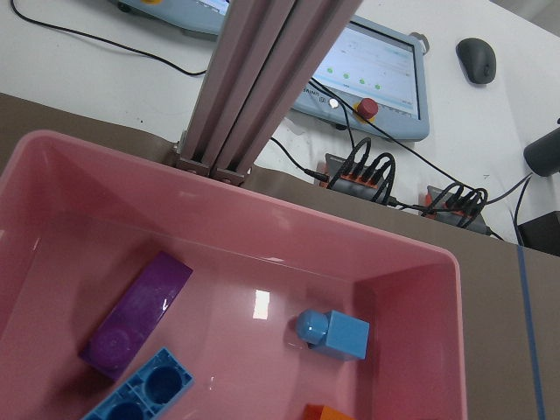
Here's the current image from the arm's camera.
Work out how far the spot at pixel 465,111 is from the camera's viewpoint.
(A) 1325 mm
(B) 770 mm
B
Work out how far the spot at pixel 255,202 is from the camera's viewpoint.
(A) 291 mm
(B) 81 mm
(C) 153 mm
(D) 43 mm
A
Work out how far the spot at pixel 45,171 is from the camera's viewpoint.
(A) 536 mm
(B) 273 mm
B
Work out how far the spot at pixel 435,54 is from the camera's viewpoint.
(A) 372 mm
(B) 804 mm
B
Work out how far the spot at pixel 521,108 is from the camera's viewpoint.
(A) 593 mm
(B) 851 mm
B
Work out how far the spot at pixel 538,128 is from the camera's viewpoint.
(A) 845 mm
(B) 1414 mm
A
